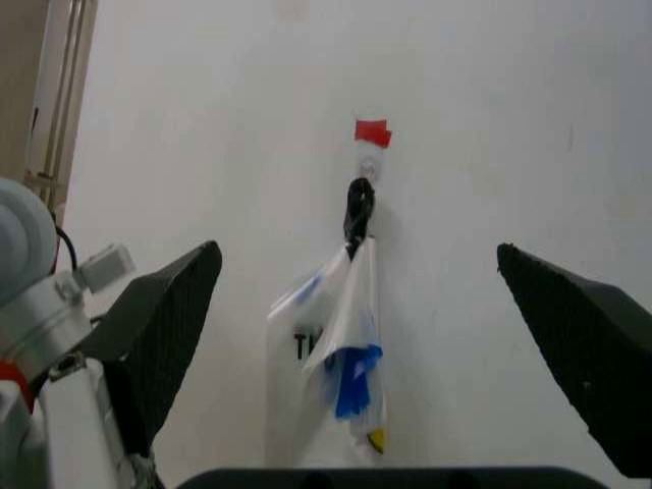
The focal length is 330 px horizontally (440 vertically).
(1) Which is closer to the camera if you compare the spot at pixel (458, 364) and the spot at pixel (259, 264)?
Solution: spot at pixel (458, 364)
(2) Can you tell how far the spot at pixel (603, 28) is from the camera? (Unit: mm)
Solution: 408
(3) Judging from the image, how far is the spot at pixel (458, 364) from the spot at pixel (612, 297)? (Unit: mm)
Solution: 386
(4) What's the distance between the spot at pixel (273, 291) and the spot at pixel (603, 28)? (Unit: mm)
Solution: 529
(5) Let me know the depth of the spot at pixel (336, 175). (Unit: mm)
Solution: 535
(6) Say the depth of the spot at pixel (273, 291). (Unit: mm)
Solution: 561
